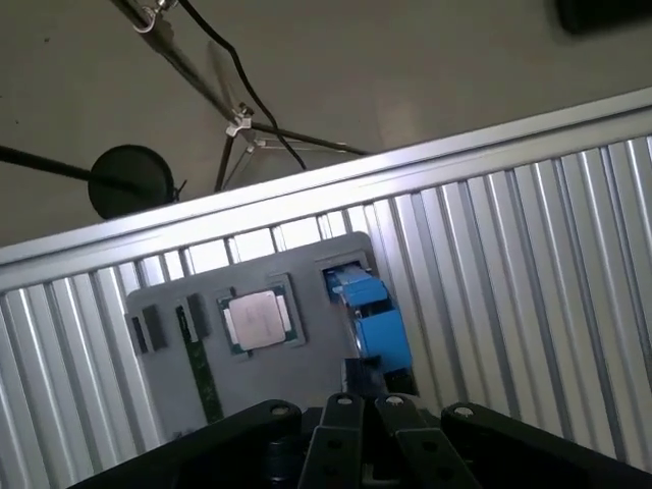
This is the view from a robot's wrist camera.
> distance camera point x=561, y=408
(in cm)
The depth of point x=561, y=408 is 33.4 cm.
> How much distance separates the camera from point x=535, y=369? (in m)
From where the picture was taken, point x=535, y=369 is about 0.333 m away.
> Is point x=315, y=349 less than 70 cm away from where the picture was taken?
Yes.
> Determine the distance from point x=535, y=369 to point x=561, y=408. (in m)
Straight-line distance, point x=535, y=369 to point x=561, y=408: 0.041 m.
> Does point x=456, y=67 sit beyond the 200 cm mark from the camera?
No.
